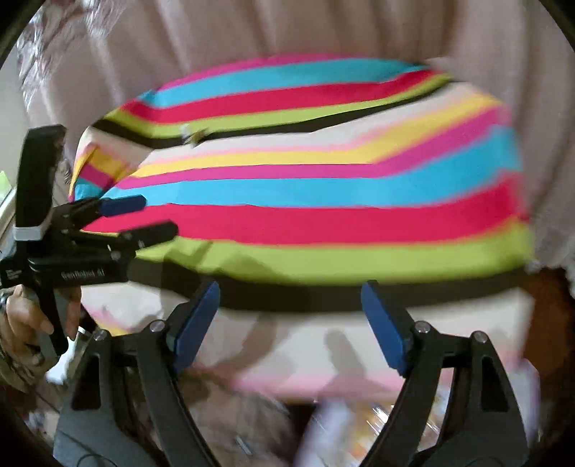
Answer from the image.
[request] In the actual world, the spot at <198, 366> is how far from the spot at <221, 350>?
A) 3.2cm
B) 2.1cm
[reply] A
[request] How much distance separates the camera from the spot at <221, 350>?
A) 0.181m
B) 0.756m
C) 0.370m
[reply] A
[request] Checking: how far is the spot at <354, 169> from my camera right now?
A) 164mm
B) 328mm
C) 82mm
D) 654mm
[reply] B
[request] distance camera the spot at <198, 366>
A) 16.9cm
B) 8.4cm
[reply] A
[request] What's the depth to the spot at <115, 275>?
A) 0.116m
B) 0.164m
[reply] A
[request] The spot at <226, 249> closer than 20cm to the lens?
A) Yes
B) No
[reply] B
